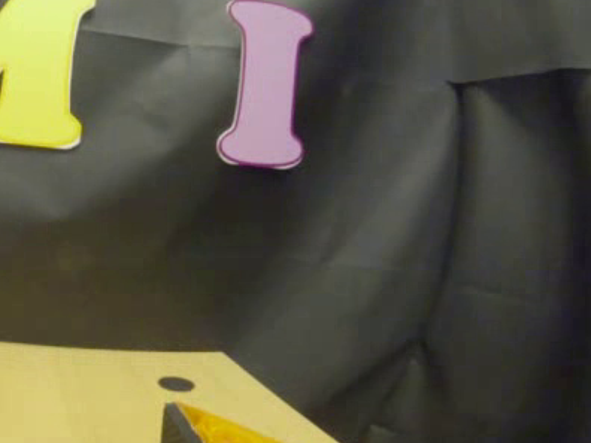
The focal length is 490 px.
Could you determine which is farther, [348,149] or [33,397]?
[348,149]

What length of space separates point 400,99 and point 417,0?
273 millimetres

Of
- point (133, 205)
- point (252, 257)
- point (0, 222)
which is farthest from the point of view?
point (252, 257)

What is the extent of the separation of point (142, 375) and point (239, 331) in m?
0.21

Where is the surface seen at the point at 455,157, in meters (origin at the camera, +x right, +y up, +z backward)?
(0.345, 0.133, -0.950)

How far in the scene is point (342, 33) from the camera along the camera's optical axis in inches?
33.24

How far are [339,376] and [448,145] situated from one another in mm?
531

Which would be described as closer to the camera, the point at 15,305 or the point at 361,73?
the point at 15,305

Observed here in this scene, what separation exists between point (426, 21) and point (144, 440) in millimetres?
988

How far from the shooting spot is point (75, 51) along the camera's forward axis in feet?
2.09

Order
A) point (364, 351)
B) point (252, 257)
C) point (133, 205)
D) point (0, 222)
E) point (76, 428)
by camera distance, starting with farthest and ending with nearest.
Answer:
point (364, 351)
point (252, 257)
point (133, 205)
point (0, 222)
point (76, 428)

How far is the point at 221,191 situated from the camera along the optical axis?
75.0 centimetres

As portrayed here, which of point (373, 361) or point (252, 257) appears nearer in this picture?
point (252, 257)

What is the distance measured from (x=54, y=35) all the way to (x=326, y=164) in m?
0.51

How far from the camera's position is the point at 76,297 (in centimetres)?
67.4

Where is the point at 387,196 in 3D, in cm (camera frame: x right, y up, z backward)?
(17.7, 4.9, -89.8)

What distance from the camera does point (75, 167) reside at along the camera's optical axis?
641 millimetres

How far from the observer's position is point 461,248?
0.92 meters

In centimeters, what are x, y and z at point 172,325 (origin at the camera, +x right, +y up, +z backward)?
(-19.1, -19.3, -75.3)

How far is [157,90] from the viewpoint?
0.69 m

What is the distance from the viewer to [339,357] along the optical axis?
2.913 feet

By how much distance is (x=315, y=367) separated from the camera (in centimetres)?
87.1

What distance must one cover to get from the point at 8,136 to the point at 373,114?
637mm
